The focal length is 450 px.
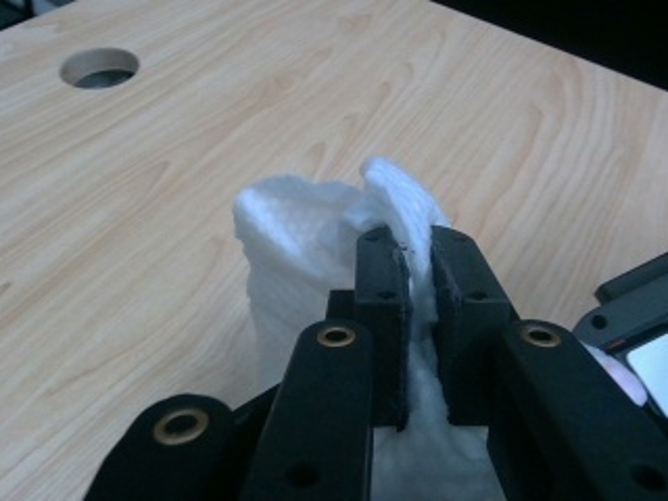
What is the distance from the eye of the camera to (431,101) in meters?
0.315

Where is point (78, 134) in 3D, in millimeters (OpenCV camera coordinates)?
(-151, -69, 278)

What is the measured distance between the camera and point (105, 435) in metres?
0.179

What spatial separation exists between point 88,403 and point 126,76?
24.2cm

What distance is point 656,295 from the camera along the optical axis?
91 millimetres

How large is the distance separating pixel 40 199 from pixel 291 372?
0.787ft

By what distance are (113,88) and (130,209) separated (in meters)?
0.110

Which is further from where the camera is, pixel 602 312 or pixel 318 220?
pixel 318 220

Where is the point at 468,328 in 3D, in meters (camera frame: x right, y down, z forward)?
(0.023, 0.013, 0.075)

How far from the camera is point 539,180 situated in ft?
0.894

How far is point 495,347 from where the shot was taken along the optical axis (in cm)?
7.2

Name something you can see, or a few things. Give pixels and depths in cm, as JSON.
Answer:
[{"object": "white wet wipe", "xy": [307, 236], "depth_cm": 12.7}]

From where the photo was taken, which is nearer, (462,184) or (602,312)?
(602,312)

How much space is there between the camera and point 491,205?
0.846 feet

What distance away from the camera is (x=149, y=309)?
0.212 m

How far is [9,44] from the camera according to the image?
0.329m

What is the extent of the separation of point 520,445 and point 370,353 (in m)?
0.026

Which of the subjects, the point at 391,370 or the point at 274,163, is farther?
the point at 274,163
